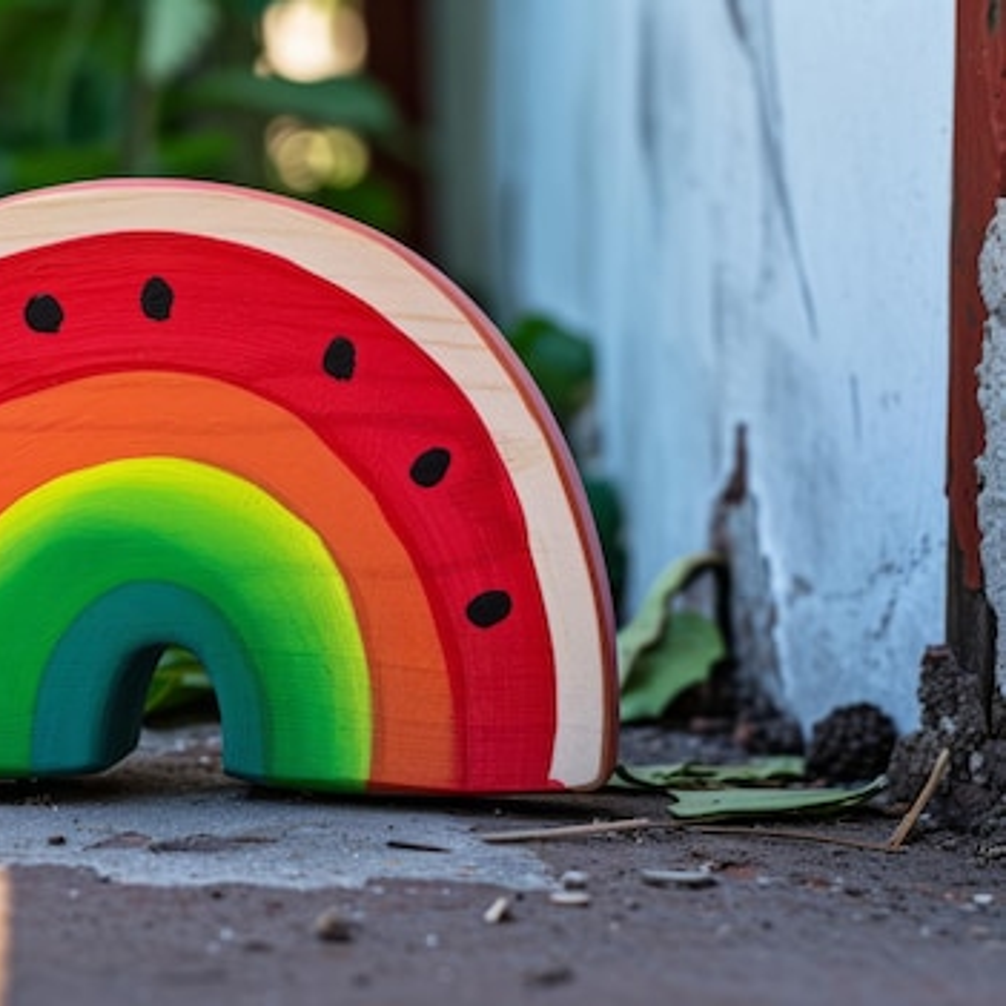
depth at the green leaf on ground at (x=769, y=801) (cm)	66
